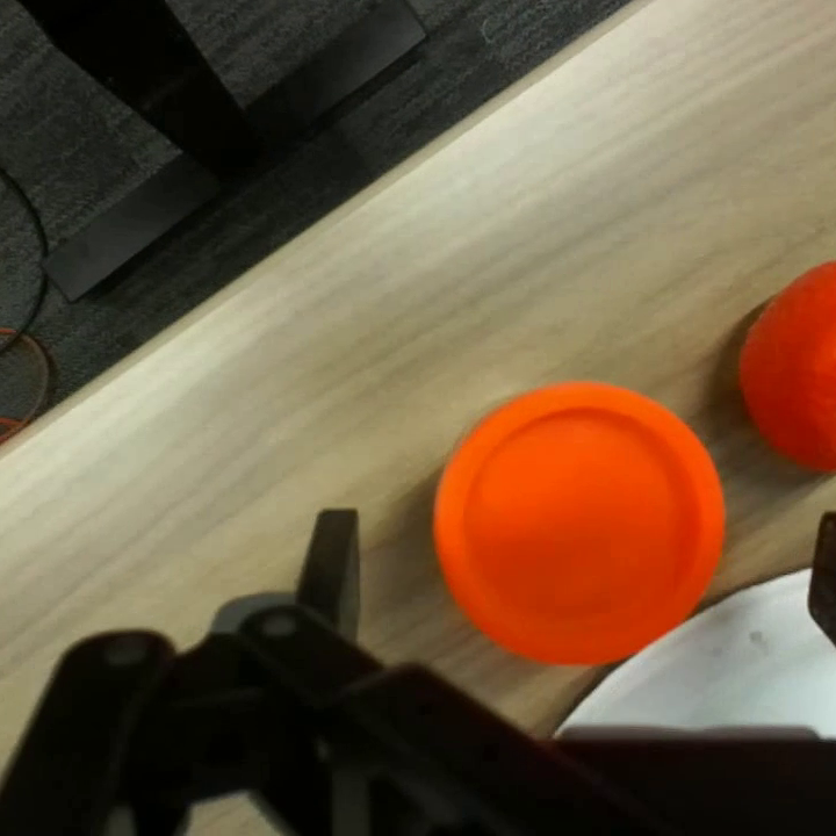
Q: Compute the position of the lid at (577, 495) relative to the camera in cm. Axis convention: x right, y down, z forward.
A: (2.6, 1.3, 15.2)
